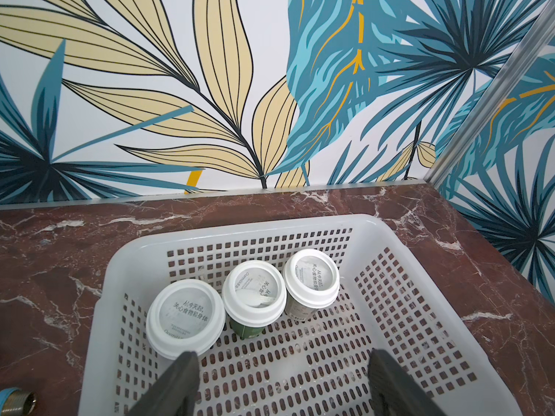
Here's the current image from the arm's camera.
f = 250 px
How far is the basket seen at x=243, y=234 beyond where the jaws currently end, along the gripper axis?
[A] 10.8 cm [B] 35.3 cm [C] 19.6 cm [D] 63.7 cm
C
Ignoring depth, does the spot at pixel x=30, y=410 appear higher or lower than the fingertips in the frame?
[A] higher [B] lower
B
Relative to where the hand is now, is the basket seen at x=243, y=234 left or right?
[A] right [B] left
B
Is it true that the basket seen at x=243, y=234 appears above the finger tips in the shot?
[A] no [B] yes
B
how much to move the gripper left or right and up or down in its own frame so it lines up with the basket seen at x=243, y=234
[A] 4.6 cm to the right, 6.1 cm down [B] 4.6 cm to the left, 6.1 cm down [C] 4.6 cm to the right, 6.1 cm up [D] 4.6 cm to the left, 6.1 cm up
B
